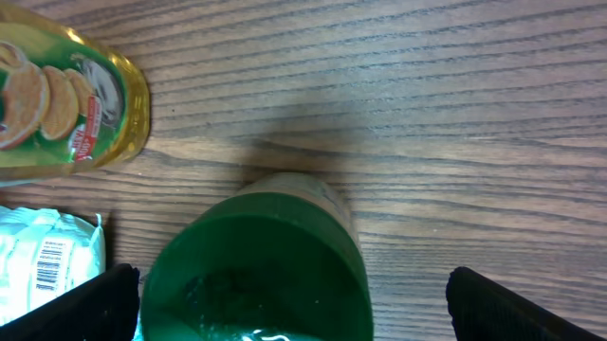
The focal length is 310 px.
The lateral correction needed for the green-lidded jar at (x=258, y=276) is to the left.
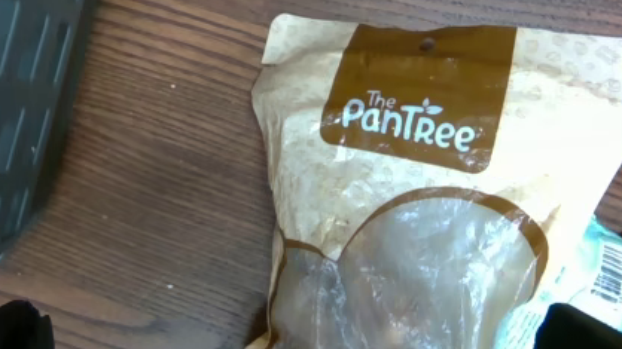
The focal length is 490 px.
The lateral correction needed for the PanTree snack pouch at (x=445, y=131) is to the right.
